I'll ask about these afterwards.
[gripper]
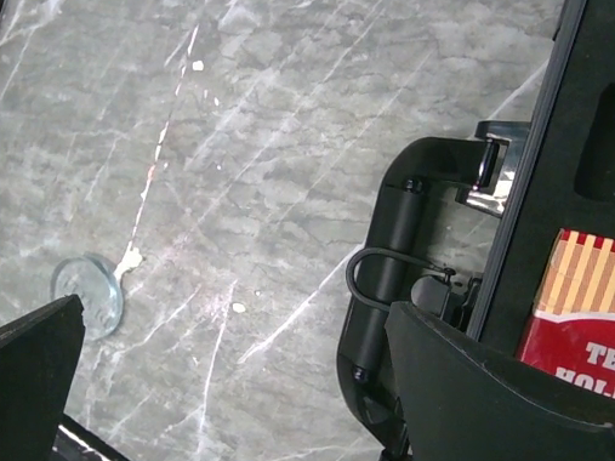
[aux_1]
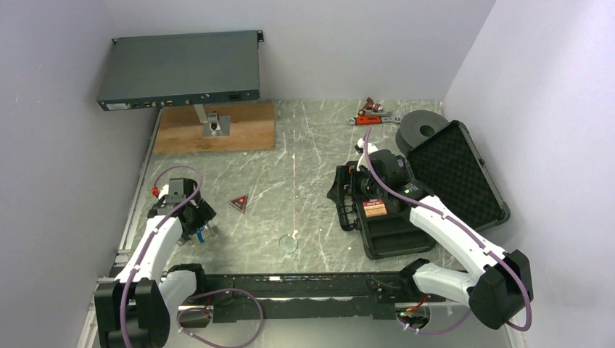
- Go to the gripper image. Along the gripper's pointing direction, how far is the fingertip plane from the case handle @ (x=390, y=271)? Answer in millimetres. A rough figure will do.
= 67
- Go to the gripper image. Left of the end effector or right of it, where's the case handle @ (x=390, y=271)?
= right
